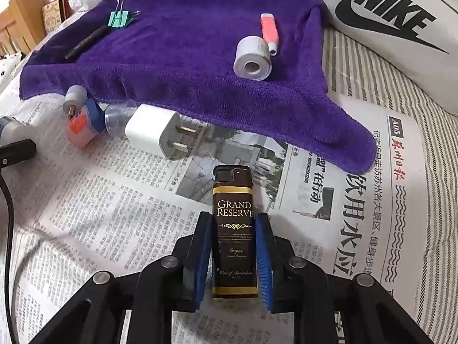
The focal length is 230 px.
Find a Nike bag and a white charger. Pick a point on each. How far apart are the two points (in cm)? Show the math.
Nike bag: pixel (386, 10), depth ≈ 16.5 cm
White charger: pixel (155, 130), depth ≈ 13.2 cm
Difference across the image ≈ 26.7 cm
Depth difference = 16.5 − 13.2 = 3.3 cm
Total distance = √(difference across the image² + depth difference²) = √(26.7² + 3.3²) = 26.9 cm
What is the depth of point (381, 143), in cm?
14.8
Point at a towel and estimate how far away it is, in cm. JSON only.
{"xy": [173, 59], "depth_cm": 19.9}
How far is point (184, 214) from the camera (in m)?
0.130
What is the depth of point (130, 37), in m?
0.232
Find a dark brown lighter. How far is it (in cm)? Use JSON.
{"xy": [234, 242], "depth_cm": 11.2}
